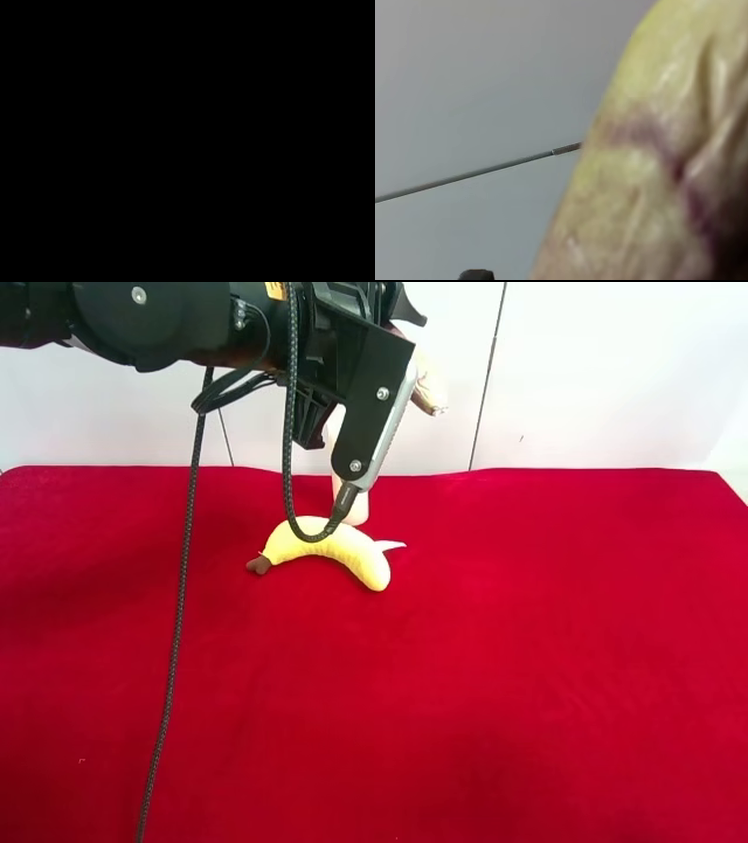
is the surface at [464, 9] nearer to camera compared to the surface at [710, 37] no
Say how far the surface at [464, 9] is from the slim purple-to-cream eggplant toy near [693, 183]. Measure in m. 0.374 m
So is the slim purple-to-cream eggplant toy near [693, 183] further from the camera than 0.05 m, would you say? yes
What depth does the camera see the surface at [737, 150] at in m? 0.075 m.
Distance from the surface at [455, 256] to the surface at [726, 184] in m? It's about 0.297 m.
